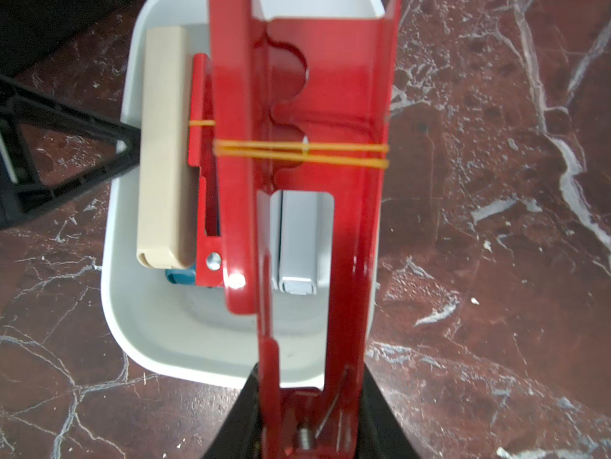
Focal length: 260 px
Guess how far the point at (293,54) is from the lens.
65 mm

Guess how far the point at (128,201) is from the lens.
171 mm

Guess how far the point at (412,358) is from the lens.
199 mm

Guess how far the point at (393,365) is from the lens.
200 mm

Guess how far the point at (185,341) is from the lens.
179 mm

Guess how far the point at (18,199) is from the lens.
117 mm

